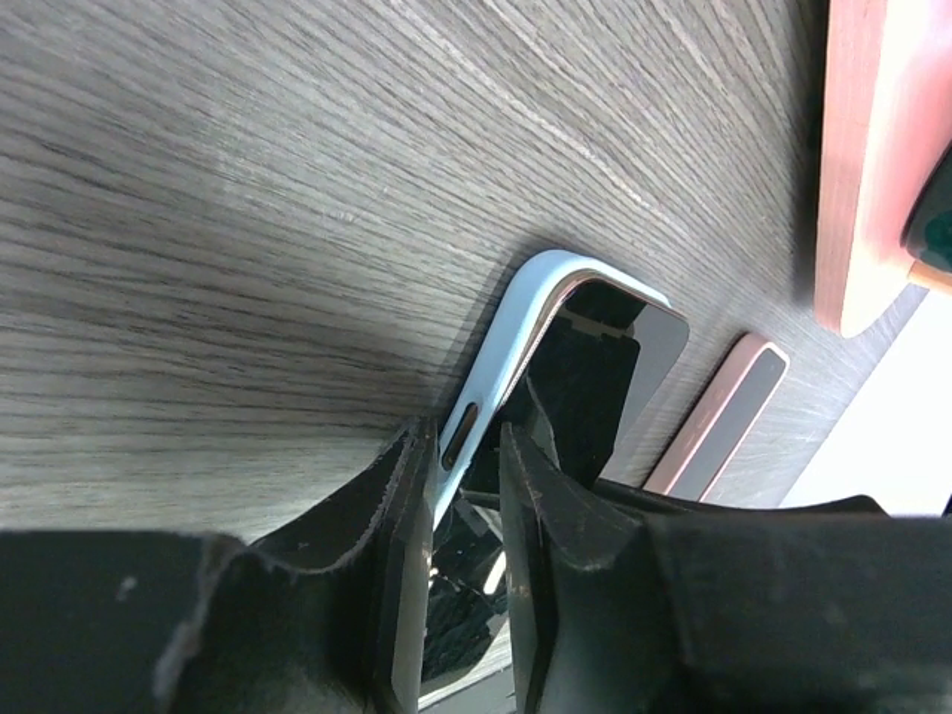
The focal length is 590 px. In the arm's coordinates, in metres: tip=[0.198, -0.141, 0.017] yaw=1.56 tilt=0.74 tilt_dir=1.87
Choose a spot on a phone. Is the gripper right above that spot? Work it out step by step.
Phone: at (583, 341)
Spot straight below the gripper: (464, 431)
Offset right in the image ≈ 0.037 m
Offset up in the image ≈ 0.014 m
Image right, in the arm's axes = (cos(yaw), sin(yaw)) = (cos(1.56), sin(1.56)) = (0.011, 1.000)
Image up, in the arm's axes = (-sin(yaw), cos(yaw)) = (-1.000, 0.011)
Move = offset right · image right + offset up · image up = 0.037 · (0.011, 1.000) + 0.014 · (-1.000, 0.011) = (-0.014, 0.037) m
New position = tip + move = (0.198, -0.141) + (-0.014, 0.037) = (0.184, -0.104) m
Length of the move = √((-0.014)² + 0.037²) = 0.040 m
Lined up (within 0.02 m)? 0.040 ≥ 0.02, so no
